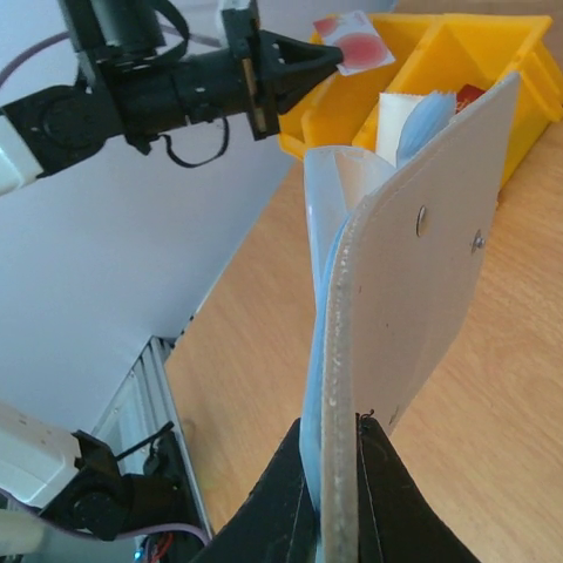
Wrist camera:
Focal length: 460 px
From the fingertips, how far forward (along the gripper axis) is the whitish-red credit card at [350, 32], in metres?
0.440 m
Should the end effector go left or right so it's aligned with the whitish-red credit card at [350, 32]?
right
